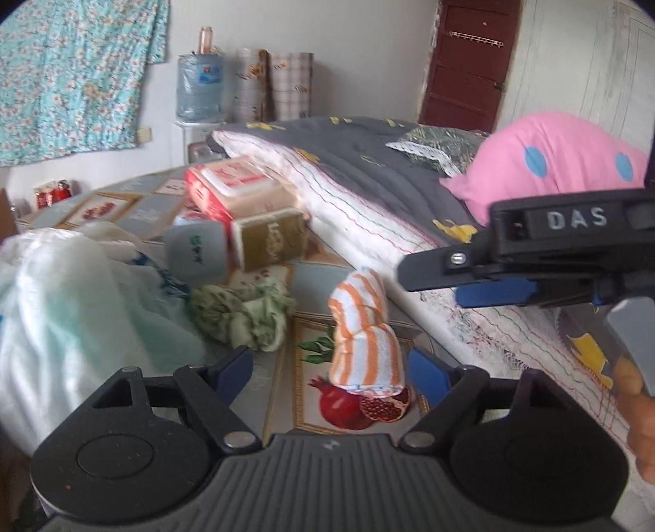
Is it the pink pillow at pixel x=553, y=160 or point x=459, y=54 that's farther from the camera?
point x=459, y=54

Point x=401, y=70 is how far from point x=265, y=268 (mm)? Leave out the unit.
2586

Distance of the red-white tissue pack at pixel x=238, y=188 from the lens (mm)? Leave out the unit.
357

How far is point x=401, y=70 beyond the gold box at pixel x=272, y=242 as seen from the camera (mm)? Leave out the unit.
1793

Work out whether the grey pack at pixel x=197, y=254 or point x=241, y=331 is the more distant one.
grey pack at pixel x=197, y=254

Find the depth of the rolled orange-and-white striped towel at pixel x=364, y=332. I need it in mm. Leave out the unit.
217

